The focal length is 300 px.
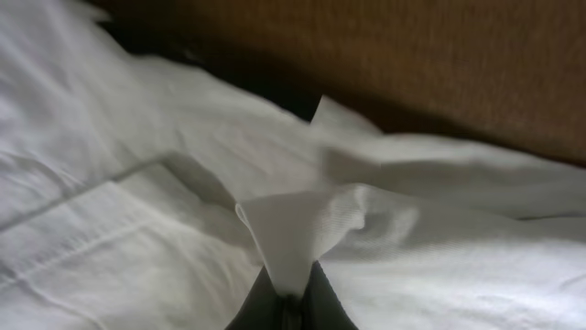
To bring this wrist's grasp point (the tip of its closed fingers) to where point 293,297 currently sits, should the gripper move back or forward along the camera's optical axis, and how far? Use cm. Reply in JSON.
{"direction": "back", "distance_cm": 2.3}

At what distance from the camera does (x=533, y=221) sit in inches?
4.84

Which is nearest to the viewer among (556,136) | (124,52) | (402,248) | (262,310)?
(262,310)

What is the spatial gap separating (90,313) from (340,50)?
160 millimetres

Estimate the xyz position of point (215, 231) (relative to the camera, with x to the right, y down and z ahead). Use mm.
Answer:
(-30, 27, 118)

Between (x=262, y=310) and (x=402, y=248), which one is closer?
(x=262, y=310)

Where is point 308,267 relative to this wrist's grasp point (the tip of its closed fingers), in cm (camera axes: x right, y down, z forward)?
(0.5, -0.6, -1.3)

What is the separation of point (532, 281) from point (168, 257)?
0.519 ft

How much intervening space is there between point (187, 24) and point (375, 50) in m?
0.082

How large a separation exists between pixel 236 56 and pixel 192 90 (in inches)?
1.31

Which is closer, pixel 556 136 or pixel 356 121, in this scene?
pixel 356 121

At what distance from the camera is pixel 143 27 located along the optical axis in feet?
0.403

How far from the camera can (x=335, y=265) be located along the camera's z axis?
0.400 feet

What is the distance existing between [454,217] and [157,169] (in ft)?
0.408

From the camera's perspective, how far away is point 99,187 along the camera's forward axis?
12.2 cm

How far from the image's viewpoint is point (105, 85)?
0.107 metres

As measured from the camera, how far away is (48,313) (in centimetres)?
12.7

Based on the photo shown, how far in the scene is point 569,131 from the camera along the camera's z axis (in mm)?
143

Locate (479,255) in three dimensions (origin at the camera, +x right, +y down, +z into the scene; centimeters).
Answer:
(8.1, 3.9, 12.6)

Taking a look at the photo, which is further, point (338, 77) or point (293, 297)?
point (338, 77)

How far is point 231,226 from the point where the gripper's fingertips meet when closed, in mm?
35

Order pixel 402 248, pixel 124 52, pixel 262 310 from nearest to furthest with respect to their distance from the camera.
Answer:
1. pixel 262 310
2. pixel 124 52
3. pixel 402 248

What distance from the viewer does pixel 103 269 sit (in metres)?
0.128

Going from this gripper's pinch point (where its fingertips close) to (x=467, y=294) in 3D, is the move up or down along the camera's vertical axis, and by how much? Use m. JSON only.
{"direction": "down", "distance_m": 0.024}

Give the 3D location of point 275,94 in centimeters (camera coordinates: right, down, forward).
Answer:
(-0.6, -2.5, 10.9)

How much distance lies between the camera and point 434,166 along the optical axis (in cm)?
12.8

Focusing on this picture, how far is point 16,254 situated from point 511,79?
0.758 ft
